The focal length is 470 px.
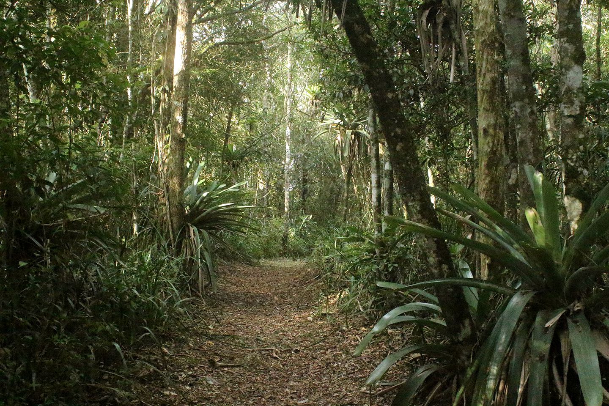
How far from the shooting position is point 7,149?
2.74 metres

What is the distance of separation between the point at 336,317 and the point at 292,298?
200 cm

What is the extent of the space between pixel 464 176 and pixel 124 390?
813 centimetres

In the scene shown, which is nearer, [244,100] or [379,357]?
[379,357]

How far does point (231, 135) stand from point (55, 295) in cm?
947

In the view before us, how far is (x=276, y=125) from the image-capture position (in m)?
14.4

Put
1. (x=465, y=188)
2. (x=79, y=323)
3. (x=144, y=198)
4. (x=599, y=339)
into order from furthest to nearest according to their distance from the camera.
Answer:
(x=144, y=198) → (x=79, y=323) → (x=465, y=188) → (x=599, y=339)

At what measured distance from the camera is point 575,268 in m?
2.56

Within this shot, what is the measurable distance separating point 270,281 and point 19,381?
7.02 metres

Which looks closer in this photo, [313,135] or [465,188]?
[465,188]

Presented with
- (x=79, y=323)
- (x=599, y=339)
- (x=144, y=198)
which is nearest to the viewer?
(x=599, y=339)

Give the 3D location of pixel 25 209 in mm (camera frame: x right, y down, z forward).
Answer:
(-2043, 51, 3453)

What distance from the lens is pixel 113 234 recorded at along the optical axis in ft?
17.0

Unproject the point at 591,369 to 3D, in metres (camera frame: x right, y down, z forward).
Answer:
(1.27, 0.74, 2.09)

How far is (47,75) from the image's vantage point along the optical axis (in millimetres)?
3084

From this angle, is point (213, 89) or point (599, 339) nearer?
point (599, 339)

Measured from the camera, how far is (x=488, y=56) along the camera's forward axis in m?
3.79

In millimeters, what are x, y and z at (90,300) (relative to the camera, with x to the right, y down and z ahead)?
(-1681, 768, 3699)

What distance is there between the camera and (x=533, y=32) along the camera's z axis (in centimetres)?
654

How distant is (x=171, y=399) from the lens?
11.1 ft

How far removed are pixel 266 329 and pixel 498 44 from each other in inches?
157

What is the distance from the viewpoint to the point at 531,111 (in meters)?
3.41

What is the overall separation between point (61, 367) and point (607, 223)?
315 centimetres
